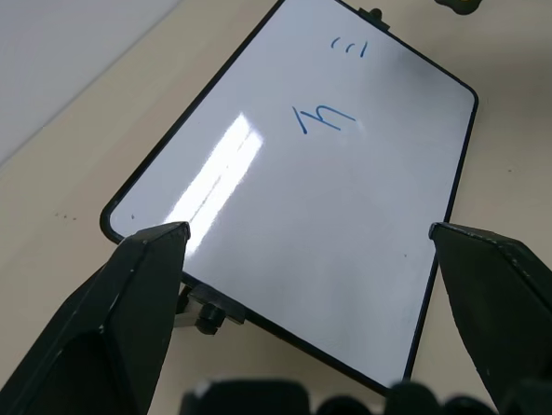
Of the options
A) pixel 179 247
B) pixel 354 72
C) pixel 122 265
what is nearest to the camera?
pixel 122 265

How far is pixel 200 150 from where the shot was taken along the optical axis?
0.204m

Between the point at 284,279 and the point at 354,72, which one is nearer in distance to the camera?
the point at 284,279

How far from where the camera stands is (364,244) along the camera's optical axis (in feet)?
0.720

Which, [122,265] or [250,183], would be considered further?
[250,183]

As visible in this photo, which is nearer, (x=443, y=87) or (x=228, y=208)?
(x=228, y=208)

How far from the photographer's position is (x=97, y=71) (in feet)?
1.776

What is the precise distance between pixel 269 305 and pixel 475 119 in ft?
0.774

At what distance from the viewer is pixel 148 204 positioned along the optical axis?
18.4 centimetres

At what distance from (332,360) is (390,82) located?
0.665 feet

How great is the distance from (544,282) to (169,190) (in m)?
0.164

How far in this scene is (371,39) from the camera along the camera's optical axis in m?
0.285

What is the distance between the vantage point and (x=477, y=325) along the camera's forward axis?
7.9 cm

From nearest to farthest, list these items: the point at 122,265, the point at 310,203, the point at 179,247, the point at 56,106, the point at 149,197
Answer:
the point at 122,265
the point at 179,247
the point at 149,197
the point at 310,203
the point at 56,106

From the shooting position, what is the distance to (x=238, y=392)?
50mm

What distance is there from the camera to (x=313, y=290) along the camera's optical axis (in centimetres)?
19.9

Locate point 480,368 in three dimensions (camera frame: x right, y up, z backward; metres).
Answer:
(0.044, -0.035, -0.078)

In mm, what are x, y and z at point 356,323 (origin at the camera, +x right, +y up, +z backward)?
(44, -63, -201)

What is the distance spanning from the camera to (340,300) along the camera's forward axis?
7.96 inches

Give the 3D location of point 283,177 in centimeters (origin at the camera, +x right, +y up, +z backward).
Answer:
(0.5, 1.8, -21.6)

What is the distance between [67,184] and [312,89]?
0.301 meters

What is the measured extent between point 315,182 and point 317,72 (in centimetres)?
8.6
